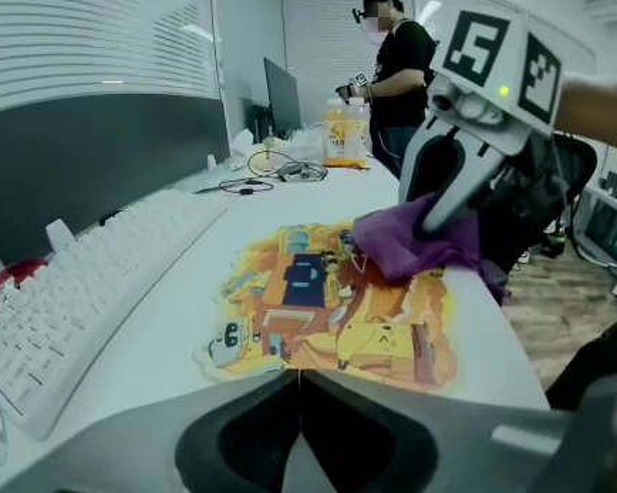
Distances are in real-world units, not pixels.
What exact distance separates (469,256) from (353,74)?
2154mm

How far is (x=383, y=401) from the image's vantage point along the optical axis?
0.064 metres

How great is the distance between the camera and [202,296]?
0.163 metres

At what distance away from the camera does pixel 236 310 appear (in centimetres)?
15.0

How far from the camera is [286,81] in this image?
1109mm

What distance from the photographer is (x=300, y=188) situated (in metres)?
0.436

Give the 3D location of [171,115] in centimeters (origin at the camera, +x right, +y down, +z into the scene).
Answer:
(-35.7, -35.7, 47.1)

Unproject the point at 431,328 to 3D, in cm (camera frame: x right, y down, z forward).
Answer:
(8.6, 5.5, 13.1)

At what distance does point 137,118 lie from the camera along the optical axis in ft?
1.205

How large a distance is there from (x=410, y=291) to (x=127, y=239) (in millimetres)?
286

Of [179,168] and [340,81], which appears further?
[340,81]

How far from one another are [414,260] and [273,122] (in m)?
1.029

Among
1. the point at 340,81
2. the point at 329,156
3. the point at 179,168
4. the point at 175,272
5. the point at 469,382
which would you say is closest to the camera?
the point at 469,382

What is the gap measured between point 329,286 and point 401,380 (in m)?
0.089

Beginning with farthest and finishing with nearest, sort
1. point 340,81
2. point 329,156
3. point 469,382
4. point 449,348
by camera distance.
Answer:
point 340,81 → point 329,156 → point 449,348 → point 469,382

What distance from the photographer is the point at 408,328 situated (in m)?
0.132

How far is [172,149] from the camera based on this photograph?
49.9cm

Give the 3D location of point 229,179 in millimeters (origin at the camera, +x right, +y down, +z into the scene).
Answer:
(-205, -178, 536)

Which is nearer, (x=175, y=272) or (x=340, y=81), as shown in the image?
(x=175, y=272)

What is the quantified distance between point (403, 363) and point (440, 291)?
8.1cm

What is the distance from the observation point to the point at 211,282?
17.9 cm

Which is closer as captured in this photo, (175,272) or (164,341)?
(164,341)

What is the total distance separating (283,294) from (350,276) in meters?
0.060
